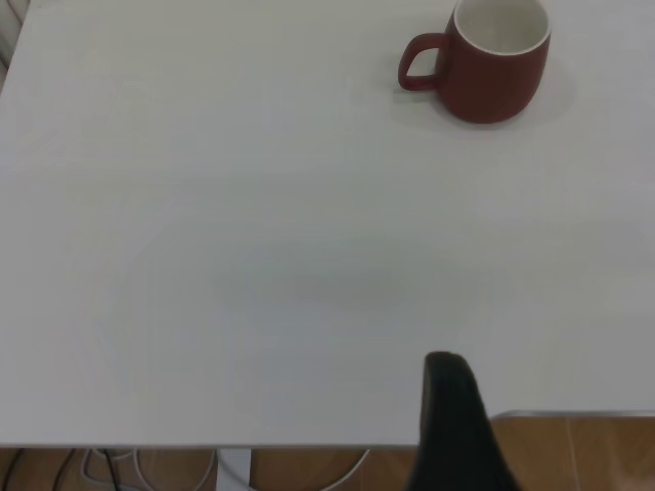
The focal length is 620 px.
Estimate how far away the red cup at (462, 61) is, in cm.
52.5
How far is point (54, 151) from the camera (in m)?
0.586
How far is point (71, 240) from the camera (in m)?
0.545
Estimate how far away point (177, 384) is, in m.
0.488
